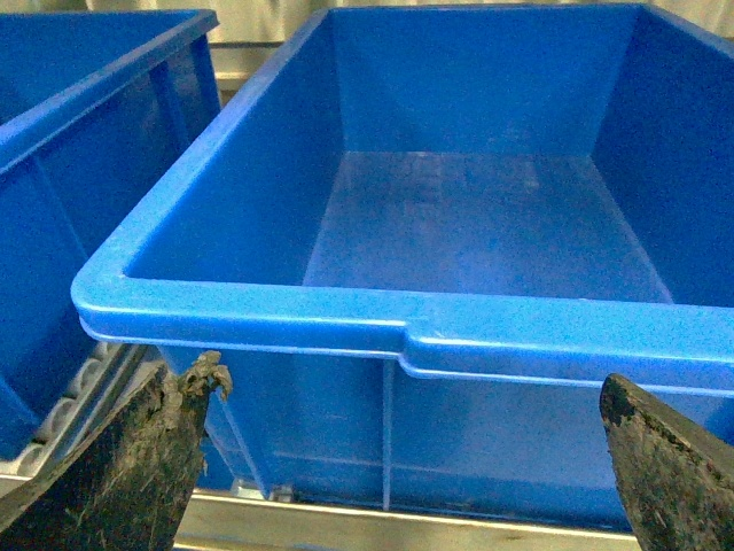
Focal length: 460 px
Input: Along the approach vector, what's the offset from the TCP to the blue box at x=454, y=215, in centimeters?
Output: Around 38.1 cm.
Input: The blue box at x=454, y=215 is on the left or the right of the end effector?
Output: Right.
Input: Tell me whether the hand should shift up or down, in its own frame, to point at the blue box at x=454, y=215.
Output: Down.
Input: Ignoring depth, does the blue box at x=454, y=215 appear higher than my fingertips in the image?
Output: Yes.
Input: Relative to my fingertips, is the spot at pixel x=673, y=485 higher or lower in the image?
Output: Lower.
